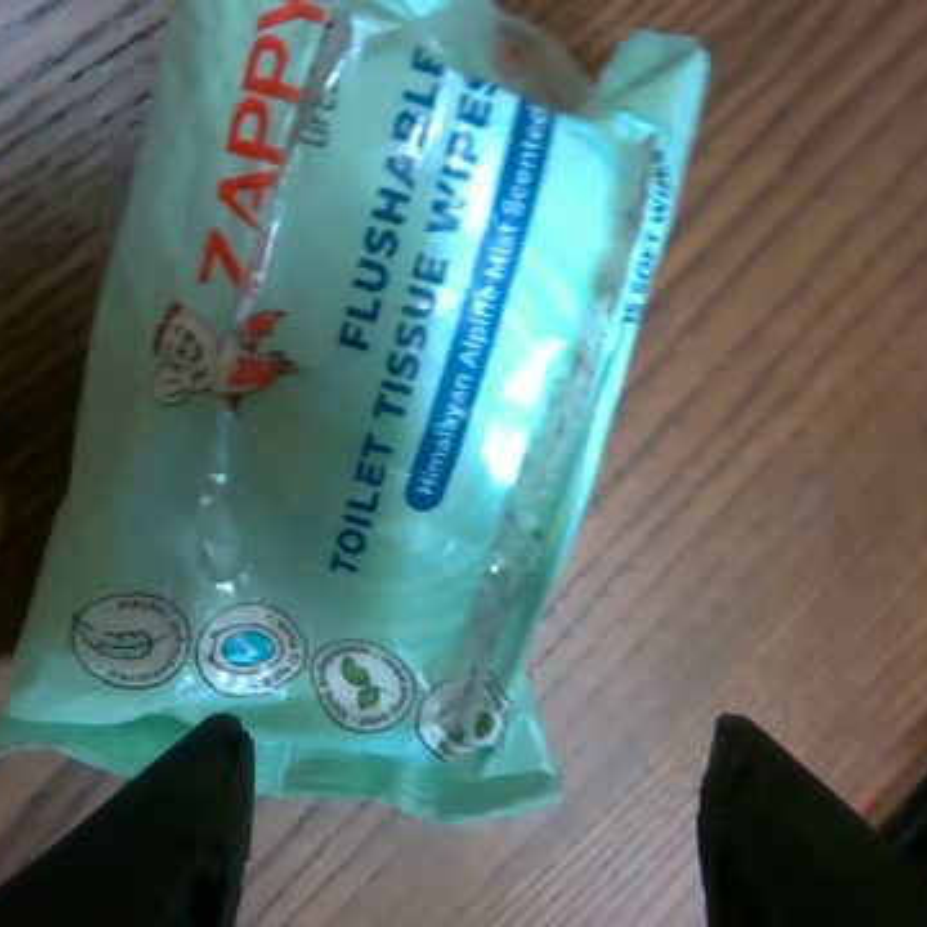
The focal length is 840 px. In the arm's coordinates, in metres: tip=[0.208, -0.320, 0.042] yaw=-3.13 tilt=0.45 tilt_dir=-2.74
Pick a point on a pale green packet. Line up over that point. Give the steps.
Pale green packet: pixel (369, 312)
Spot straight below the gripper: (406, 688)
Offset right in the picture ≈ -0.004 m
Offset up in the picture ≈ 0.049 m
Picture right, in the arm's axes = (cos(yaw), sin(yaw)) = (cos(-3.13), sin(-3.13)) = (-1.000, -0.012)
Picture up, in the arm's axes = (-sin(yaw), cos(yaw)) = (0.012, -1.000)
Move = offset right × picture right + offset up × picture up = -0.004 × (-1.000, -0.012) + 0.049 × (0.012, -1.000) = (0.005, -0.049) m
New position = tip + move = (0.208, -0.320) + (0.005, -0.049) = (0.213, -0.369) m
Length of the move = √(0.005² + (-0.049)²) = 0.049 m
Lined up already (within 0.02 m)? 0.049 ≥ 0.02, so no
